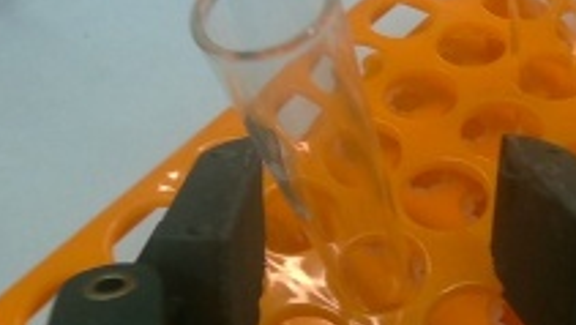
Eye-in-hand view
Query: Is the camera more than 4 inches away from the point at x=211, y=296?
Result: no
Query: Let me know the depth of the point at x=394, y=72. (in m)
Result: 0.149
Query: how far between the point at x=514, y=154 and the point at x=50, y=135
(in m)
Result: 0.197
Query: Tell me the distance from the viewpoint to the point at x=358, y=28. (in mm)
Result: 165
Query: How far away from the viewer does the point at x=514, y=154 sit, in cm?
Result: 8.7
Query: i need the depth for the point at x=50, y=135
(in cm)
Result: 23.9
